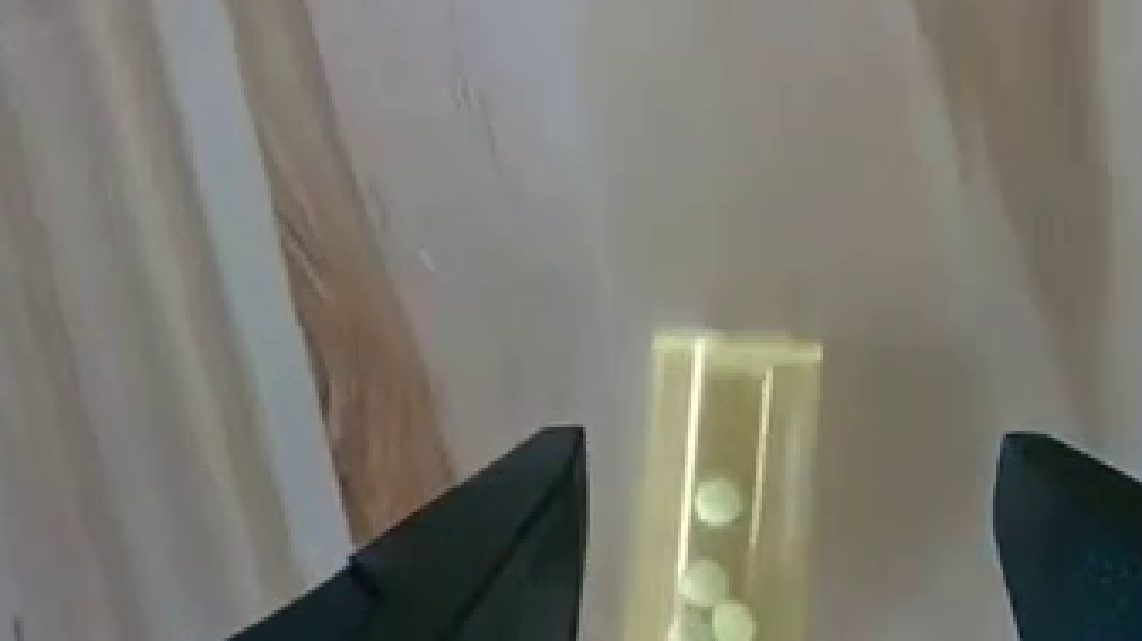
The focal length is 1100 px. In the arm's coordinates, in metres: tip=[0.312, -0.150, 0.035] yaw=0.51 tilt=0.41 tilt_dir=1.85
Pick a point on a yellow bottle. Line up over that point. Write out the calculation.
Yellow bottle: at (730, 591)
Going straight down, the gripper lands at: (761, 450)
Error right in the image ≈ -0.004 m
Error up in the image ≈ -0.018 m
Image right, in the arm's axes = (cos(yaw), sin(yaw)) = (cos(0.51), sin(0.51)) = (0.873, 0.488)
Image up, in the arm's axes = (-sin(yaw), cos(yaw)) = (-0.488, 0.873)
Move = error right · image right + error up · image up = -0.004 · (0.873, 0.488) + (-0.018) · (-0.488, 0.873) = (0.005, -0.018) m
Target = tip + move = (0.312, -0.150) + (0.005, -0.018) = (0.317, -0.168) m
Length of the move = √(0.005² + (-0.018)²) = 0.019 m
Lined up to begin with (within 0.02 m)? 0.019 < 0.02, so yes
